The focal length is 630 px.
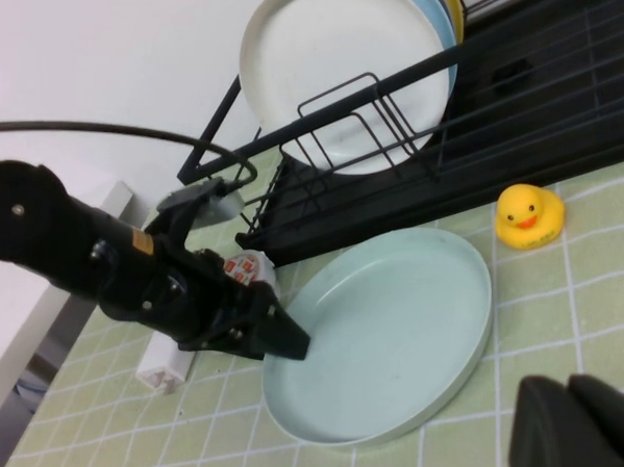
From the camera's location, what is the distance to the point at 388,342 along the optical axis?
0.457 meters

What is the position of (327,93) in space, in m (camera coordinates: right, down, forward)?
(0.014, -0.128, 0.579)

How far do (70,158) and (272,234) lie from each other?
522 millimetres

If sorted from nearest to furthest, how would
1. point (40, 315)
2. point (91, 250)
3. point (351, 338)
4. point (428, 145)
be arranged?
point (91, 250), point (351, 338), point (428, 145), point (40, 315)

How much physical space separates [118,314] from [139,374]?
18.9cm

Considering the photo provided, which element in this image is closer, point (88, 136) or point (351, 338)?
point (351, 338)

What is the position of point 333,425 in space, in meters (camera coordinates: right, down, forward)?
(0.015, 0.133, 0.433)

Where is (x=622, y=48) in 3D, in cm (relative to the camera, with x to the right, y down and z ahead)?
(24.4, -14.6, 50.7)

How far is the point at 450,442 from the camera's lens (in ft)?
1.223

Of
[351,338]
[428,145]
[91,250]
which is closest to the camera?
[91,250]

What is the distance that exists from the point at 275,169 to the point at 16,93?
0.429 meters

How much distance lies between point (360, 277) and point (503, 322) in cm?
14.5

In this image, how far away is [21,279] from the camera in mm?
951

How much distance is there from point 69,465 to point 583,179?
0.509 metres

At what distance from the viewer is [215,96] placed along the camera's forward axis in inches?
33.26

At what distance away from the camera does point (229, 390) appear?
52.5 centimetres

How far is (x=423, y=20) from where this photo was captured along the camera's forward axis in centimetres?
50.9

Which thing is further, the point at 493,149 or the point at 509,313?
the point at 493,149

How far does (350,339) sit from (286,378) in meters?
0.060

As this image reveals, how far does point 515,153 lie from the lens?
48.5cm

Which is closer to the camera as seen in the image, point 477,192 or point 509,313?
point 509,313

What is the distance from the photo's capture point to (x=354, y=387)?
44.6 cm

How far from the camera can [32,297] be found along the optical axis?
0.871 metres
